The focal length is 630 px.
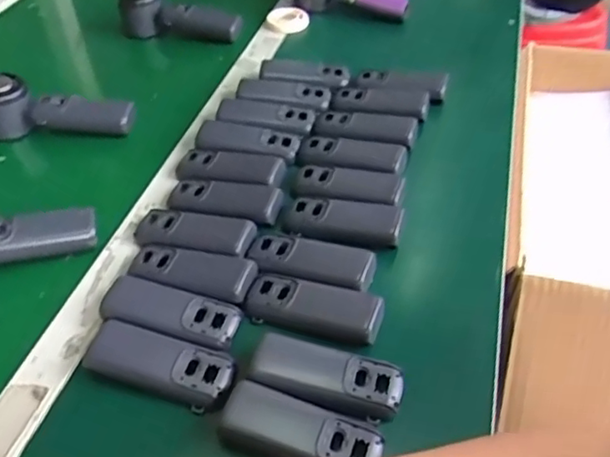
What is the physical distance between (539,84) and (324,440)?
60.3cm

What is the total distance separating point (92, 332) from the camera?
0.483 m

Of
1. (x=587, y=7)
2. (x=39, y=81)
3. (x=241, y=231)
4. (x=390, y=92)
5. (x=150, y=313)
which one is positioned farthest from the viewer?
(x=587, y=7)

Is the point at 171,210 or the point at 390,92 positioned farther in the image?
the point at 390,92

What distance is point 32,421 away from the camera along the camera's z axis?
431 millimetres

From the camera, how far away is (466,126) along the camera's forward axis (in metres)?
0.829

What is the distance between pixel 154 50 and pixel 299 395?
57.2 centimetres

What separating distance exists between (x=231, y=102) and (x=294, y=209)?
0.173 meters

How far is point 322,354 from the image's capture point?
1.478ft

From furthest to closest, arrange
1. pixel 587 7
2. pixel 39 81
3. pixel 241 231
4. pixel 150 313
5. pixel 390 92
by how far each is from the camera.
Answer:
pixel 587 7 → pixel 39 81 → pixel 390 92 → pixel 241 231 → pixel 150 313

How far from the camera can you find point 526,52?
2.715 feet

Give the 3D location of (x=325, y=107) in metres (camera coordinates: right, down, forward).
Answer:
(0.022, -0.131, 0.675)

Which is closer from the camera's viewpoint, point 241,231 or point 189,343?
point 189,343

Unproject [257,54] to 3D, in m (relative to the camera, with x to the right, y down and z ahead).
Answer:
(-0.059, -0.217, 0.783)

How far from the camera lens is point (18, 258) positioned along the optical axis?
53.2cm

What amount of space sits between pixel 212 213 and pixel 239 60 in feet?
0.987

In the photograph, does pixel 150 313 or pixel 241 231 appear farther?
pixel 241 231

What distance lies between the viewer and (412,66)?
4.020 ft

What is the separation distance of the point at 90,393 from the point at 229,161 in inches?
10.01

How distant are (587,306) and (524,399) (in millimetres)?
99

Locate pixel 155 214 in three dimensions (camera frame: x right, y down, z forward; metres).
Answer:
(-0.134, -0.012, 0.562)

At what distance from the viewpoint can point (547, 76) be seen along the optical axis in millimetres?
805

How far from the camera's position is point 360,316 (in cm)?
47.1
